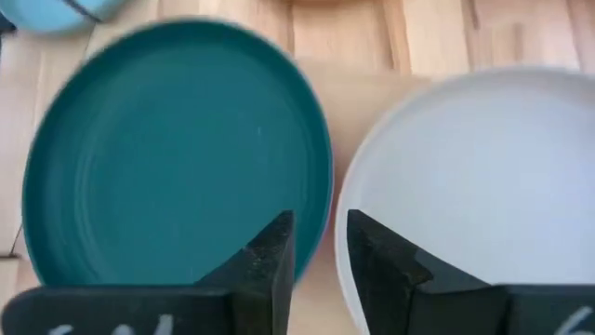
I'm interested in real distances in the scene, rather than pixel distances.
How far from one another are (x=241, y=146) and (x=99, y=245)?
0.418ft

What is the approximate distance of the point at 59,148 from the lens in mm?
232

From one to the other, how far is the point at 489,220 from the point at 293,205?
11.2cm

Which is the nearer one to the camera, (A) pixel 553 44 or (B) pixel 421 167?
(B) pixel 421 167

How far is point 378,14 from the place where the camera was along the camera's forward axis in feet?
0.83

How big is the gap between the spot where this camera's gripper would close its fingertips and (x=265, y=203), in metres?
0.09

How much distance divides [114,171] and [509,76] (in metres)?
0.27

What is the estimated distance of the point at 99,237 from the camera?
0.719 feet

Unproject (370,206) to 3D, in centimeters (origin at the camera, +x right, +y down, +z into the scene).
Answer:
(4.3, 2.2, 17.8)

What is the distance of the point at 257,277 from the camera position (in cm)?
6.1

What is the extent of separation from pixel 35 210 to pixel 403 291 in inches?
10.54

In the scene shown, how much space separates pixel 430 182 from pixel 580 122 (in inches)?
3.37

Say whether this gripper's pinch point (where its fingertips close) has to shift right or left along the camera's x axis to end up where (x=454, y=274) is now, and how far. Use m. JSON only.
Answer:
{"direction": "right", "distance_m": 0.022}

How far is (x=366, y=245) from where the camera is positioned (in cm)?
8.2

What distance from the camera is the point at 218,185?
0.21m

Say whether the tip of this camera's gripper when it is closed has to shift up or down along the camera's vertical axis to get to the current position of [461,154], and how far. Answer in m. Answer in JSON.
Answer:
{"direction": "up", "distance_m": 0.026}

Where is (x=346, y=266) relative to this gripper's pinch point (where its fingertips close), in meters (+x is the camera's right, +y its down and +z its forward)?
(0.018, 0.038, 0.065)

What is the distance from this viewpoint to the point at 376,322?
0.08 m

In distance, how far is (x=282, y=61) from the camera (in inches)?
8.09

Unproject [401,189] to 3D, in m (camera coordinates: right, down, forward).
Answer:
(0.061, 0.012, 0.177)

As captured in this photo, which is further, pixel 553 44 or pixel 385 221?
pixel 553 44

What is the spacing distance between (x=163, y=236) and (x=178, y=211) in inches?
0.81

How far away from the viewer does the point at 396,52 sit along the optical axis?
244 millimetres

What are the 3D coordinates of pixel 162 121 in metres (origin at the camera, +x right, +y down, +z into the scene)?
(-0.101, -0.035, 0.226)
